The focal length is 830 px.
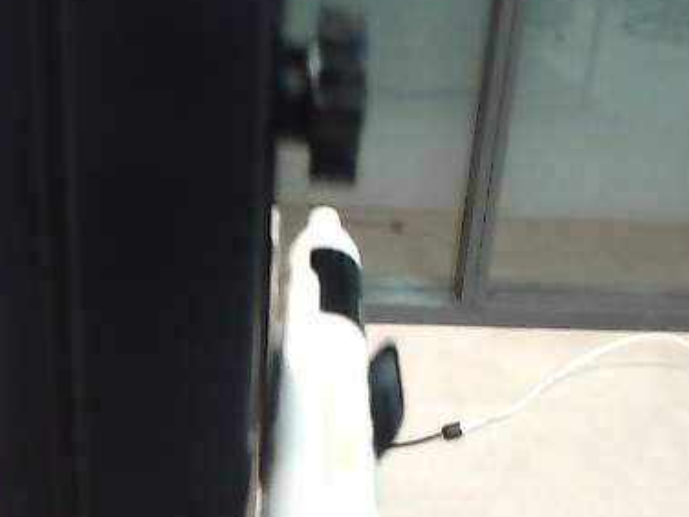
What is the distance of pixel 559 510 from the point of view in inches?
53.99

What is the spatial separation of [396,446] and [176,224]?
4.759 ft

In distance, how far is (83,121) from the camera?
0.276 ft

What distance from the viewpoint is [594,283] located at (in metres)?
1.934

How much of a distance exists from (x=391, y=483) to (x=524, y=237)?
0.712 m

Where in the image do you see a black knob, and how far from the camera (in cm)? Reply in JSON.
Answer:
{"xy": [325, 112], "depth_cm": 9.2}

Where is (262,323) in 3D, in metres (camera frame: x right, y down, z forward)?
(-0.009, 0.008, 0.099)

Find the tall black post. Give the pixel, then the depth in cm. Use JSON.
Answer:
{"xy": [114, 217], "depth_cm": 8.8}

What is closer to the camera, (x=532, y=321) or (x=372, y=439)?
(x=372, y=439)

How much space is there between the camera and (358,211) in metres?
1.844

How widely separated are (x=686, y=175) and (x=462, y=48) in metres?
0.597

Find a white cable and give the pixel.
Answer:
[653, 336]

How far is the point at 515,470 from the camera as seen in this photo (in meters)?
1.458

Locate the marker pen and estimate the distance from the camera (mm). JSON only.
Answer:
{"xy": [325, 494], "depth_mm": 102}

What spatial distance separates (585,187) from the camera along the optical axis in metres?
1.823

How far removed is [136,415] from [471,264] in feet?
5.954

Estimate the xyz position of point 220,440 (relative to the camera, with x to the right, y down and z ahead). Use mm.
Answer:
(-15, 22, 102)

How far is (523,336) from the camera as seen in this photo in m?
1.885

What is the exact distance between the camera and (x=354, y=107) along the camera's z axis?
92 millimetres
